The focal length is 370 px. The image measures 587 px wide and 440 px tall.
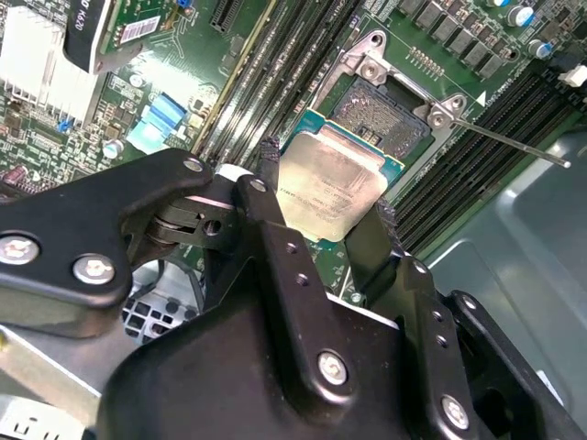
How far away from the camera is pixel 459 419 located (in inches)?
2.57

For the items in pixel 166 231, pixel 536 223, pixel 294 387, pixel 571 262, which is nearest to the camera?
pixel 294 387

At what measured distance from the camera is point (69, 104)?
0.192 meters

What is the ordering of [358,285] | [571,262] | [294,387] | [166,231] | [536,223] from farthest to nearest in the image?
1. [536,223]
2. [571,262]
3. [358,285]
4. [166,231]
5. [294,387]

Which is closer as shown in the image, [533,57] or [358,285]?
[358,285]

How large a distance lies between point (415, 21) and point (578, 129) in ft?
0.372

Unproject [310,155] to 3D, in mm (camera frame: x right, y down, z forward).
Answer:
(7, -23, 136)

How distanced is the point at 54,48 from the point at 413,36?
0.174 meters

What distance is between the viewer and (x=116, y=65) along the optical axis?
0.144 metres

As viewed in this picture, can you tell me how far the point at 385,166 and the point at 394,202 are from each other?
0.086 meters

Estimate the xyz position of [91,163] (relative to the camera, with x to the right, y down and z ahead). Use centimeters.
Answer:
(-12.1, -3.3, 21.9)

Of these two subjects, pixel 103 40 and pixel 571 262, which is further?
pixel 571 262

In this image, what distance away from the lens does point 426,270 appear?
12.2 cm

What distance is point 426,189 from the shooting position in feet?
0.722

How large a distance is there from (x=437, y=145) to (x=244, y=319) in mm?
174

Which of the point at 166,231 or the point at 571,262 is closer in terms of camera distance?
the point at 166,231

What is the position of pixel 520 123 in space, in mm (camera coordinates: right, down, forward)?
(124, -52, 196)

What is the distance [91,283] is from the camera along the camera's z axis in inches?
2.30

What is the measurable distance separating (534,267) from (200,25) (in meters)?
0.205

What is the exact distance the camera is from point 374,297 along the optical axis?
0.412ft

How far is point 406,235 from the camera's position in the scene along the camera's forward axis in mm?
239

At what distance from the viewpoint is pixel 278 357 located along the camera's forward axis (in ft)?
0.214

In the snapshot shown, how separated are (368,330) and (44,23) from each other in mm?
199
